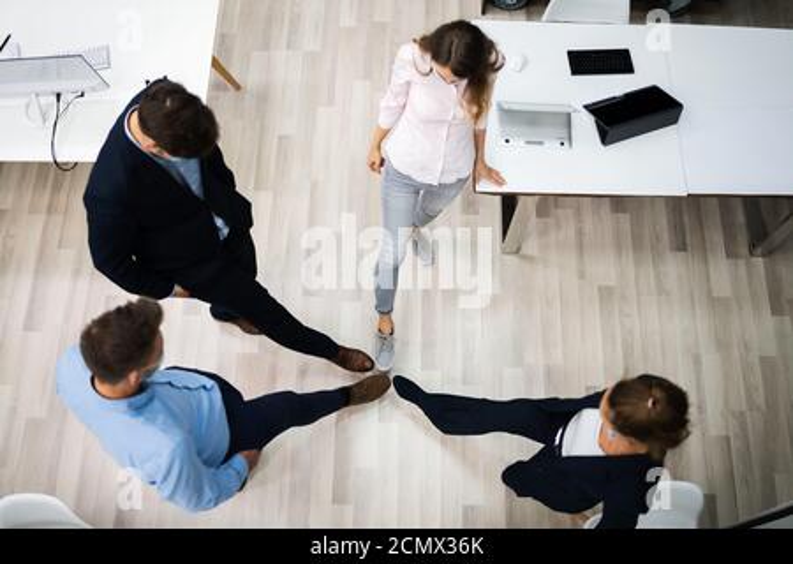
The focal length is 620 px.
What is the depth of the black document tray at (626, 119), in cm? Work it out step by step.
Opposite edges: (596, 129), (681, 103)
Actual size ~ 35.4 cm
Size in pixels = sqrt((681 - 596)**2 + (129 - 103)**2) = 89 px
Depth = focal length * actual size / size in pixels = 620 * 35.4 / 89 = 246.6 cm
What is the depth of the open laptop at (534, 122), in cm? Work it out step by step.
Opposite edges: (497, 123), (571, 126)
Actual size ~ 29.7 cm
Size in pixels = sqrt((571 - 497)**2 + (126 - 123)**2) = 74 px
Depth = focal length * actual size / size in pixels = 620 * 29.7 / 74 = 248.8 cm
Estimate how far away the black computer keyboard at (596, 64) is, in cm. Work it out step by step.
Opposite edges: (568, 62), (632, 62)
Actual size ~ 27.5 cm
Size in pixels = 632 - 568 = 64 px
Depth = focal length * actual size / size in pixels = 620 * 27.5 / 64 = 266.4 cm
